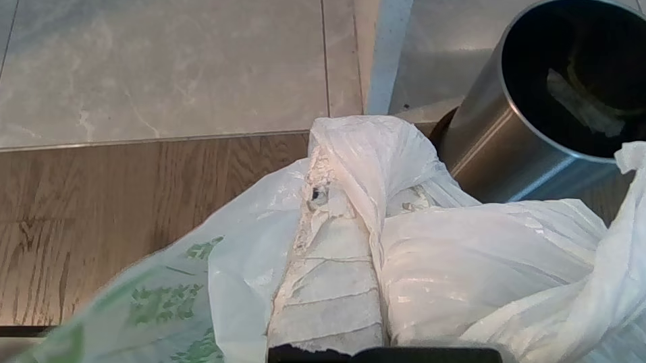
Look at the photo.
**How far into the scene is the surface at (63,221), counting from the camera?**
approx. 71 cm

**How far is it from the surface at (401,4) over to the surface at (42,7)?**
approx. 75 cm

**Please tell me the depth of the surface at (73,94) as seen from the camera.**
approx. 78 cm

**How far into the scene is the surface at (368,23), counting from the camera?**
approx. 58 cm

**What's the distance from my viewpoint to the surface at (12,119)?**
approx. 77 cm

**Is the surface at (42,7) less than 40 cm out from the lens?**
nope

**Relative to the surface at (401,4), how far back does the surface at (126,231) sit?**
approx. 22 cm

